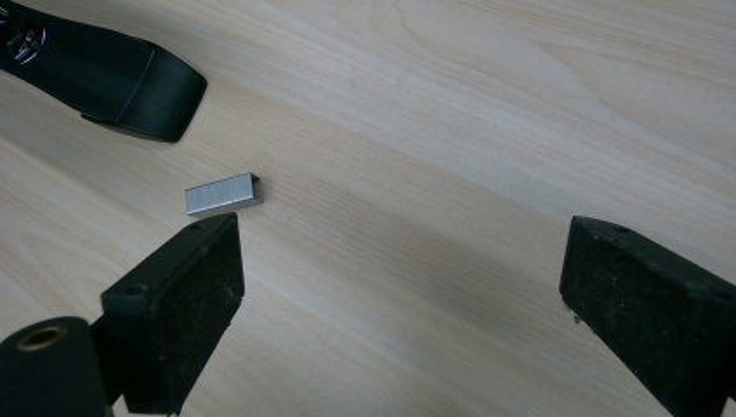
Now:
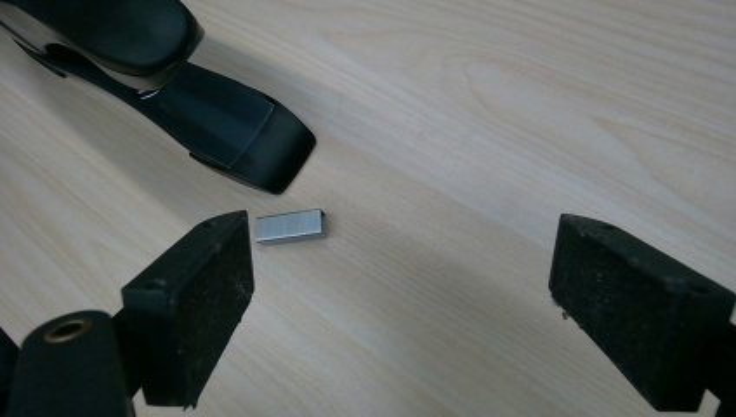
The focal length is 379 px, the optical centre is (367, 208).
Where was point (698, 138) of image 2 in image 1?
[648, 52]
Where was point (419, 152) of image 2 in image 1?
[352, 100]
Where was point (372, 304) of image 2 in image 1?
[314, 268]
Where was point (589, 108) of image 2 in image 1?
[530, 32]
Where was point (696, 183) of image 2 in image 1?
[646, 102]
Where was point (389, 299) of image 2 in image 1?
[331, 260]
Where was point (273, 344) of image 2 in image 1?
hidden
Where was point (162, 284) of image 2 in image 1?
on the gripper
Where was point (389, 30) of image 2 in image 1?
out of view
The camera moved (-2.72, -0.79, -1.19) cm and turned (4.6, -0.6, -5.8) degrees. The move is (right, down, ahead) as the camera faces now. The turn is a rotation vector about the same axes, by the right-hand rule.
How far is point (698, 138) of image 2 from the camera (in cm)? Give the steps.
Match in image 1: (648, 52)
Lens distortion: small
With the camera's turn undone = (648, 52) rotated by (-4.6, 0.6, 5.8) degrees = (659, 114)
Parallax in x = 659 - 698 = -39 px
Pixels from centre = 659 - 367 = 292 px
Depth = (focal length · move right - pixels from centre · move ahead) / parallax = (379 · (-2.72) - 292 · (-1.19)) / (-39) = (-1030.88 - (-347.48)) / (-39) = -683.4 / (-39) = 17.5 cm
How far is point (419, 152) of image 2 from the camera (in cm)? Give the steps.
Match in image 1: (352, 100)
Lens distortion: small
With the camera's turn undone = (352, 100) rotated by (-4.6, 0.6, 5.8) degrees = (365, 131)
Parallax in x = 365 - 419 = -54 px
Pixels from centre = 365 - 367 = -2 px
Depth = (focal length · move right - pixels from centre · move ahead) / parallax = (379 · (-2.72) - (-2) · (-1.19)) / (-54) = (-1030.88 - 2.38) / (-54) = -1033.26 / (-54) = 19.1 cm
